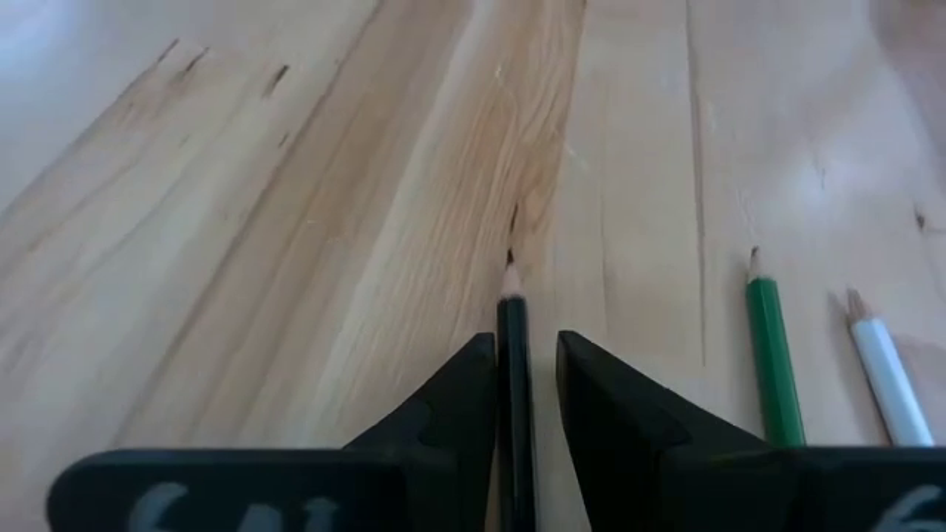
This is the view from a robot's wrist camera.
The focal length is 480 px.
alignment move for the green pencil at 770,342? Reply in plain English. Needs 5.9 cm right and 0.1 cm up to point at the green pencil at 770,342.
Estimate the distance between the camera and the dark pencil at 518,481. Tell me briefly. Estimated at 8.9 cm.
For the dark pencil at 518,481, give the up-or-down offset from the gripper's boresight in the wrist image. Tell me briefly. 1.2 cm down.
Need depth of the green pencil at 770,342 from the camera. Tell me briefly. I'd say 11.2 cm.
